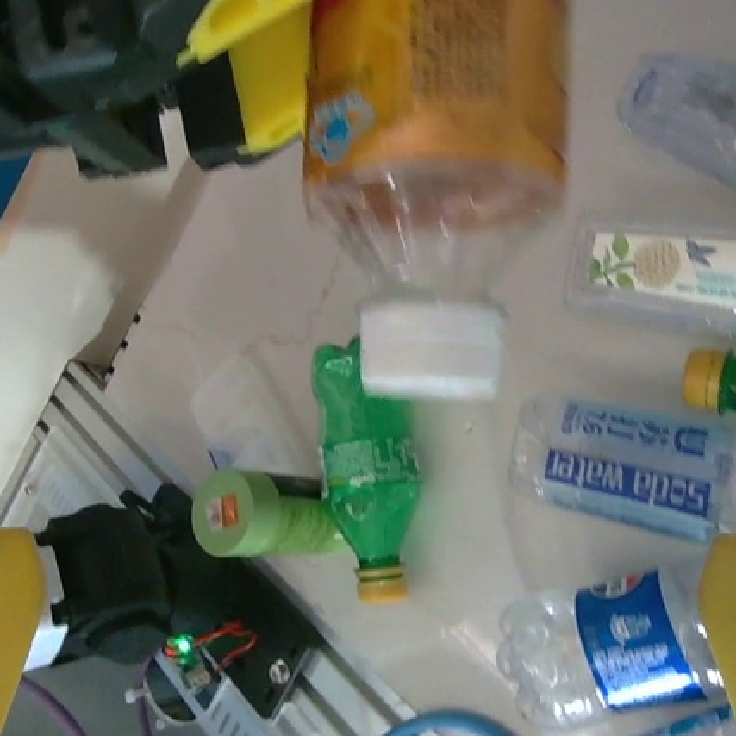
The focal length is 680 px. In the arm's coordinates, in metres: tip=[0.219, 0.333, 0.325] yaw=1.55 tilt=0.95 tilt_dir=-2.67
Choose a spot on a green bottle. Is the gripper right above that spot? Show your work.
Green bottle: pixel (371, 467)
Where the gripper would land: (709, 559)
Gap right in the picture ≈ -0.169 m
Gap up in the picture ≈ 0.050 m
Picture right, in the arm's axes = (cos(yaw), sin(yaw)) = (cos(1.55), sin(1.55)) = (0.021, 1.000)
Picture up, in the arm's axes = (-sin(yaw), cos(yaw)) = (-1.000, 0.021)
Move = gap right × picture right + gap up × picture up = -0.169 × (0.021, 1.000) + 0.050 × (-1.000, 0.021) = (-0.054, -0.168) m
New position = tip + move = (0.219, 0.333) + (-0.054, -0.168) = (0.165, 0.165) m
Length of the move = √((-0.054)² + (-0.168)²) = 0.176 m
Lined up (within 0.02 m)? 0.176 ≥ 0.02, so no
